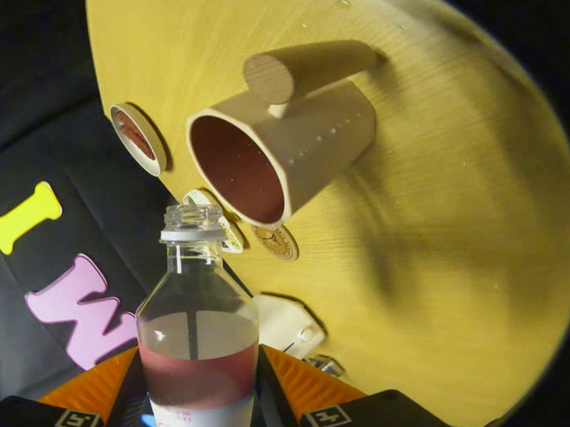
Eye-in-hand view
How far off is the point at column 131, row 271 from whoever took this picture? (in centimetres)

64.5 cm

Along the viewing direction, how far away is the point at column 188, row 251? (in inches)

4.2 in

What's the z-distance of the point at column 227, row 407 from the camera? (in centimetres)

9.1 cm

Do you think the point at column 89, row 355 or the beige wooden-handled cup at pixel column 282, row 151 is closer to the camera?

the beige wooden-handled cup at pixel column 282, row 151

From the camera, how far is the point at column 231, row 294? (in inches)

4.4 in

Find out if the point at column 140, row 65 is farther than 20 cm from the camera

yes

